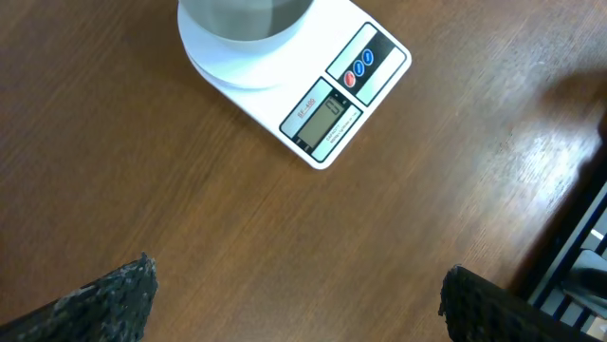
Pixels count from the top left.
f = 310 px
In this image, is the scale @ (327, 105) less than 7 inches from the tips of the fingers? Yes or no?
no
